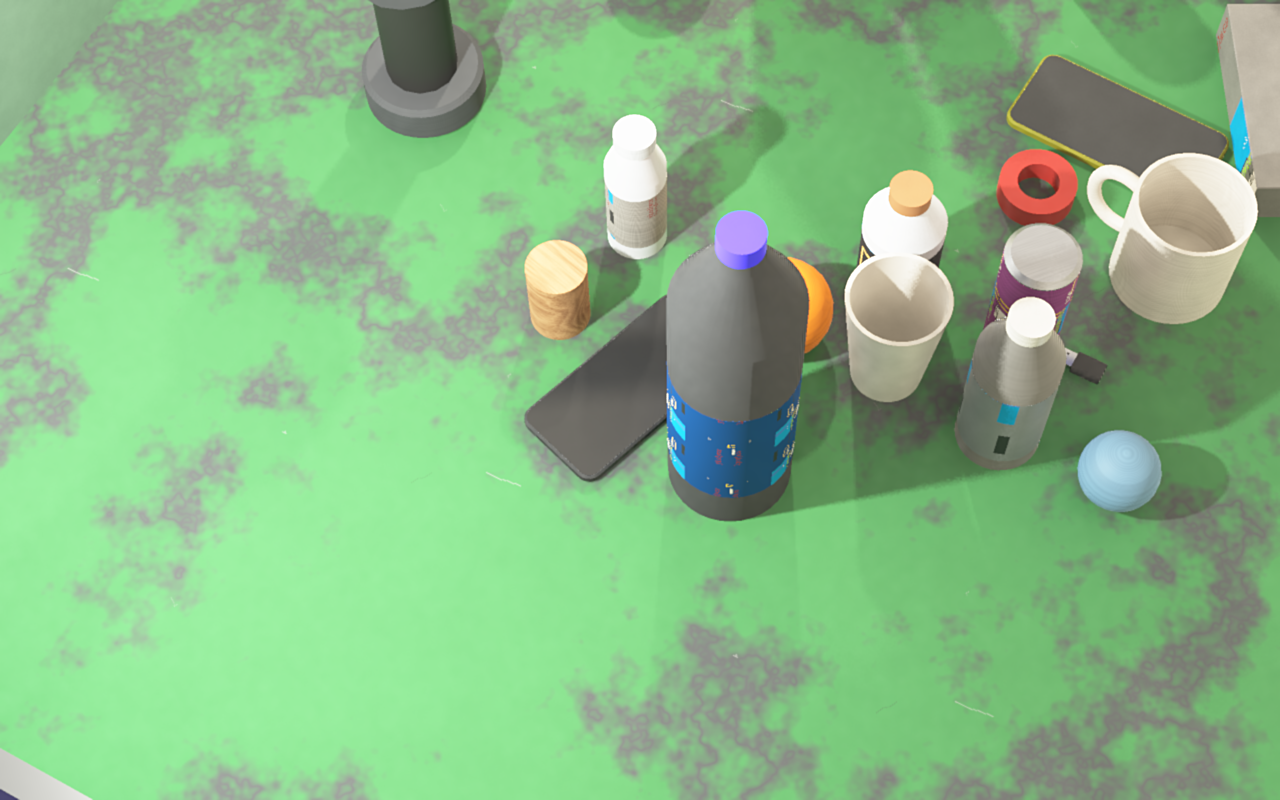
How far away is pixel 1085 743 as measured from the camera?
1.391 metres

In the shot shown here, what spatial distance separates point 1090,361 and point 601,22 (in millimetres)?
477

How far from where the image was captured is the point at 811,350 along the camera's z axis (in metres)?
1.532

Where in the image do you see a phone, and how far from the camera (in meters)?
[608, 399], 1.506 meters

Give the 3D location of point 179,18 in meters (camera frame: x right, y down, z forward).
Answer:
(-0.370, -0.307, 1.681)

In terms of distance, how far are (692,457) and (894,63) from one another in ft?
1.402

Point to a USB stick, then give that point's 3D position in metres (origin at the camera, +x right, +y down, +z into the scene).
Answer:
(1085, 366), at (0.322, -0.024, 1.512)

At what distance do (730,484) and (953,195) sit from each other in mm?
329

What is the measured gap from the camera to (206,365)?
1534 mm

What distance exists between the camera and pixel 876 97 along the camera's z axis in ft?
5.365

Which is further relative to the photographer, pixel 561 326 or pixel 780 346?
pixel 561 326

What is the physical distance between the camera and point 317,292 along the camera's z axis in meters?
1.561

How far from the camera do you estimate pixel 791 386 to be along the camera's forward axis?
1327mm

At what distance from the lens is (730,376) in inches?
50.33

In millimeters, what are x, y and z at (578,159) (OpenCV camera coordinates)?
(-47, -186, 1612)

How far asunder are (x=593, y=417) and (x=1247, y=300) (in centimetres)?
49.2

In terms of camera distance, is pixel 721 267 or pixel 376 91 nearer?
pixel 721 267

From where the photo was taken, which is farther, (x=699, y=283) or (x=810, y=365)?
(x=810, y=365)

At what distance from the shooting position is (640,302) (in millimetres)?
1553
